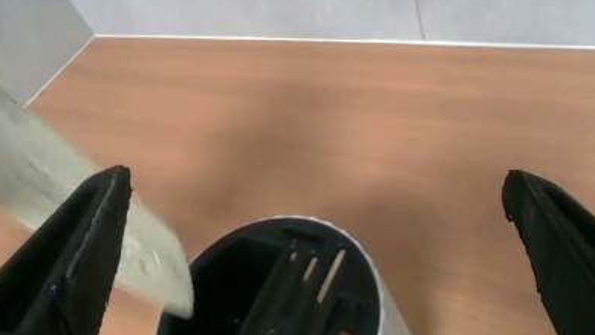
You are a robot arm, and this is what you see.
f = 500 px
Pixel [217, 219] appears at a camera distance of 0.668 meters.
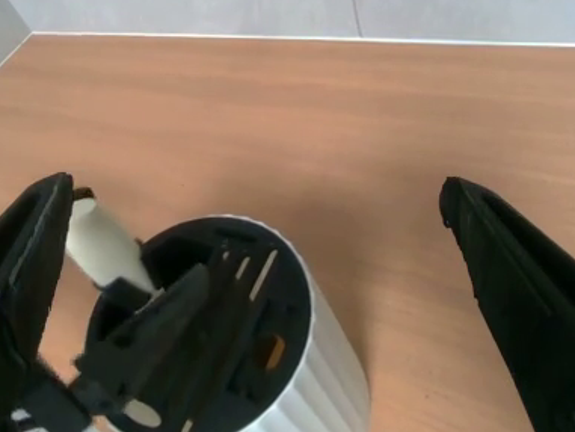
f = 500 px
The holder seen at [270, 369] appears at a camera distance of 0.275 meters.
